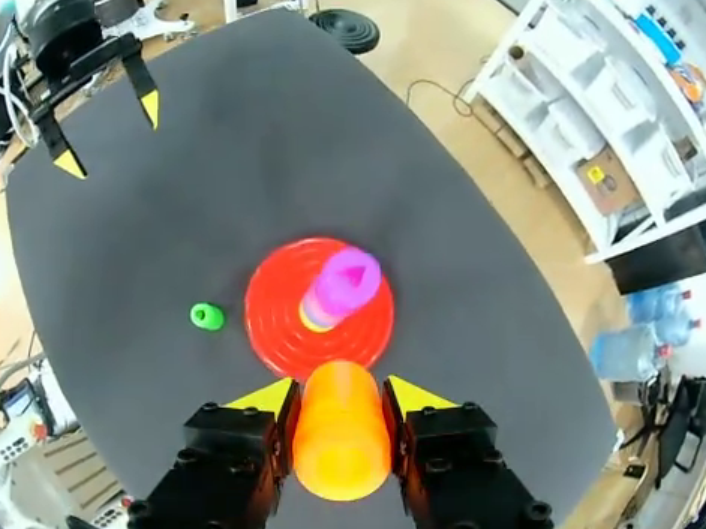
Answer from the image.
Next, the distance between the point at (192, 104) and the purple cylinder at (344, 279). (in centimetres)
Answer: As the crow flies, the point at (192, 104) to the purple cylinder at (344, 279) is 42 centimetres.
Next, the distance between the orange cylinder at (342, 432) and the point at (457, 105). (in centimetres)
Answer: As the crow flies, the orange cylinder at (342, 432) to the point at (457, 105) is 171 centimetres.
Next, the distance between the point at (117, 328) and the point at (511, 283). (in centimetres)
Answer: As the crow flies, the point at (117, 328) to the point at (511, 283) is 54 centimetres.
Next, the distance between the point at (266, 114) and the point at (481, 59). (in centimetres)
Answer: As the crow flies, the point at (266, 114) to the point at (481, 59) is 188 centimetres.
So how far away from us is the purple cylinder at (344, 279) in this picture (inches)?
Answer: Looking through the camera, the purple cylinder at (344, 279) is about 7 inches away.
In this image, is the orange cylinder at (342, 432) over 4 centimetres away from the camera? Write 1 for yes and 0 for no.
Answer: 1
